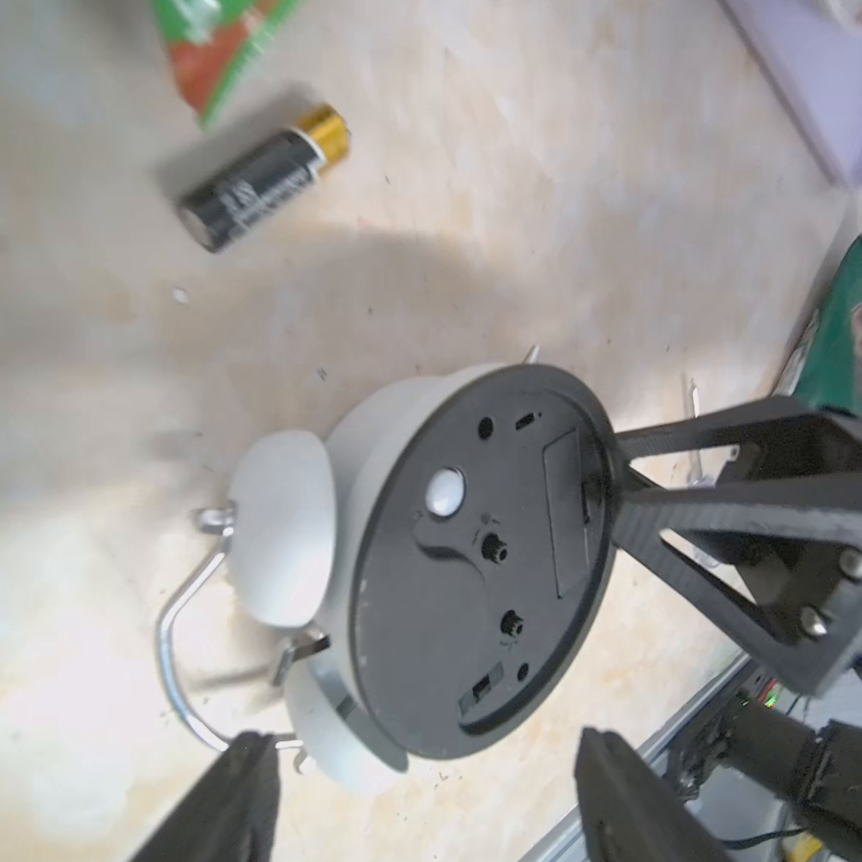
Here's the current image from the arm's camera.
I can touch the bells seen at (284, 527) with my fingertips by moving 2.9 centimetres left, 2.3 centimetres up and 3.3 centimetres forward.
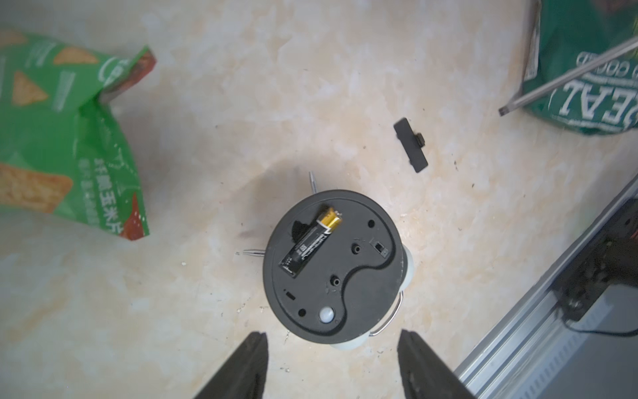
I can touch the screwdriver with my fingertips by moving 26.6 centimetres right, 10.0 centimetres up and 22.1 centimetres forward.
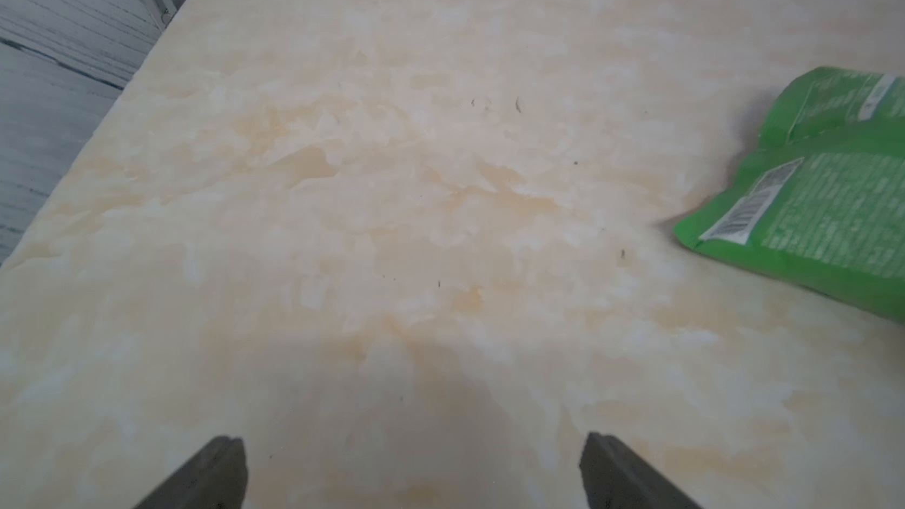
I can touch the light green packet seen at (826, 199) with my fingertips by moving 16.0 centimetres right, 3.9 centimetres up and 6.6 centimetres forward.
